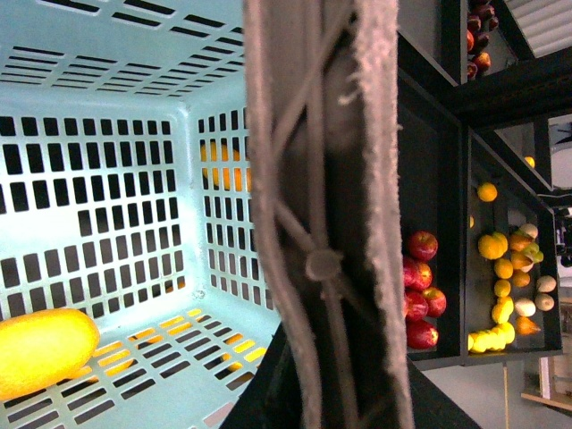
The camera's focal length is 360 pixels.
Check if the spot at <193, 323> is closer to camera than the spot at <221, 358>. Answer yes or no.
no
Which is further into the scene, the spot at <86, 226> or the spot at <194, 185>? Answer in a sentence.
My answer is the spot at <194, 185>.
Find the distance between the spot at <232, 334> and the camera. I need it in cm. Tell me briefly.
30.4 centimetres.
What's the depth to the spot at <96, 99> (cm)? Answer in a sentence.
It's about 27.1 centimetres away.
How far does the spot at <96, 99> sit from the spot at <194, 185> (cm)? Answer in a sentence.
They're about 10.7 centimetres apart.
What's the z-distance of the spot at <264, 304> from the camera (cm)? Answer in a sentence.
I'd estimate 30.6 centimetres.
